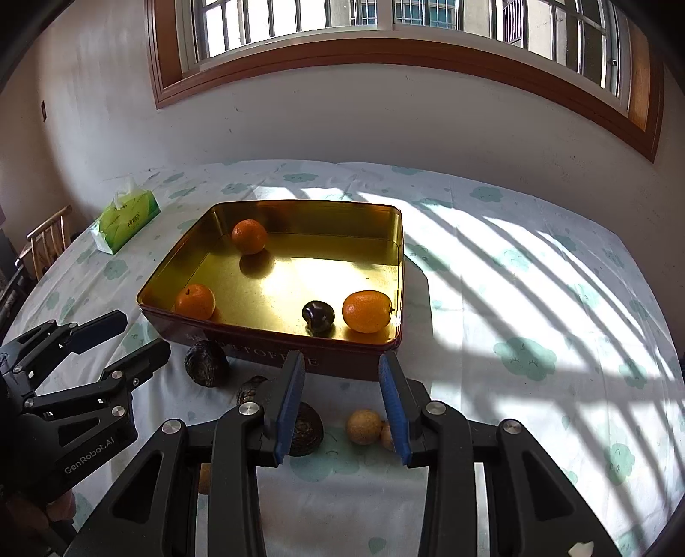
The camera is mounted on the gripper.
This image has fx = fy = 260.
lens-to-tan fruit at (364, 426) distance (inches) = 6
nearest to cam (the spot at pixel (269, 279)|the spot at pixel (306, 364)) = spot at pixel (306, 364)
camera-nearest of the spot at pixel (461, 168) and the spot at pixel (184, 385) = spot at pixel (184, 385)
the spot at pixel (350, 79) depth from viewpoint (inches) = 18
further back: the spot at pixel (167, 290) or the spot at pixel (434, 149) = spot at pixel (434, 149)
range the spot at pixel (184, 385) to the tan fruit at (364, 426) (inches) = 6
